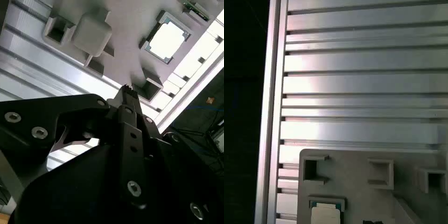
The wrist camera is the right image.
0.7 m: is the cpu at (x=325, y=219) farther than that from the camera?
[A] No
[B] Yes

[A] No

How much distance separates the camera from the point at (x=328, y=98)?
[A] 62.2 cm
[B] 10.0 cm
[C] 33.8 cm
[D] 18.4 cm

[C] 33.8 cm

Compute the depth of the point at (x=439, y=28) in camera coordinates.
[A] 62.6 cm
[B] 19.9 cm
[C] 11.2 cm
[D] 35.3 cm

[D] 35.3 cm

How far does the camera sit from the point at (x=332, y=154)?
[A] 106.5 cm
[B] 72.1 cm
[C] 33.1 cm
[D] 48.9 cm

[C] 33.1 cm

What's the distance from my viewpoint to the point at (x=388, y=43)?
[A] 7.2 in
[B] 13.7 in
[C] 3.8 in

[B] 13.7 in

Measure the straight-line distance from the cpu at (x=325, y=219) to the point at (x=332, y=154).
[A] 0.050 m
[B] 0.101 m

[B] 0.101 m

